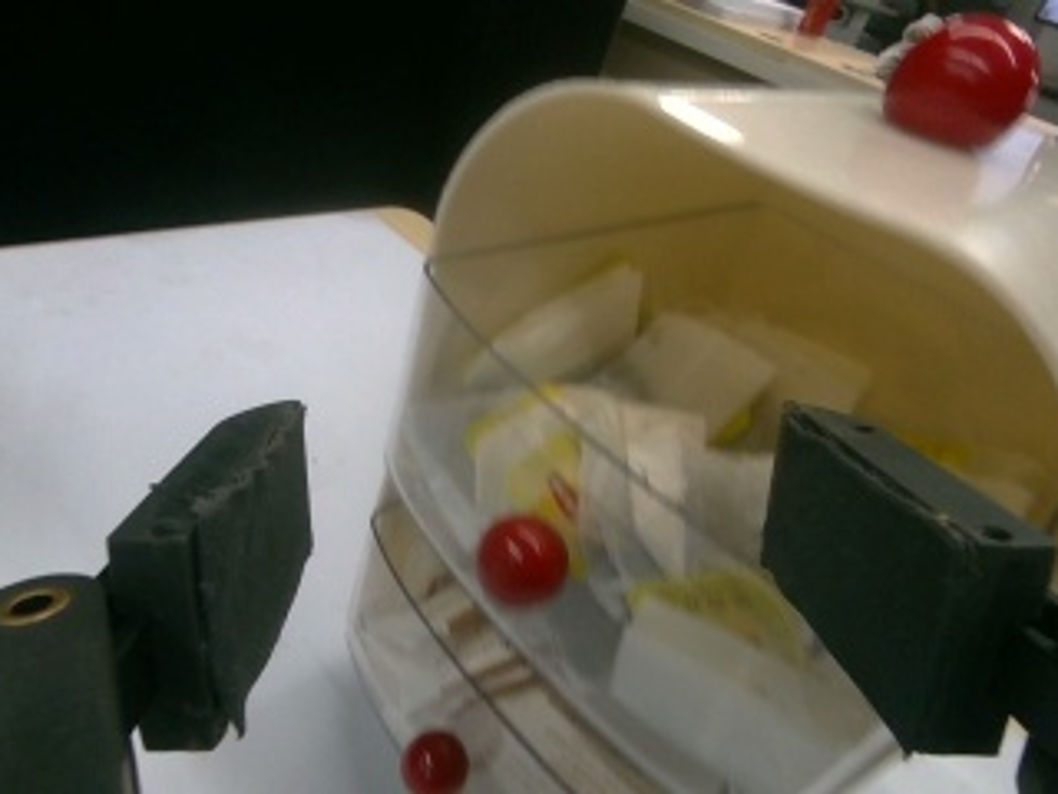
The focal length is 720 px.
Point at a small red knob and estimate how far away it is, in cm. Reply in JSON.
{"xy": [524, 557], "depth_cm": 15.4}
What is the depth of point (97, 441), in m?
0.311
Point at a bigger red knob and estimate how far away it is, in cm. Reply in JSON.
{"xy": [967, 77], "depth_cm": 13.3}
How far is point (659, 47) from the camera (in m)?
1.516
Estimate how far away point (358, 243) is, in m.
0.511
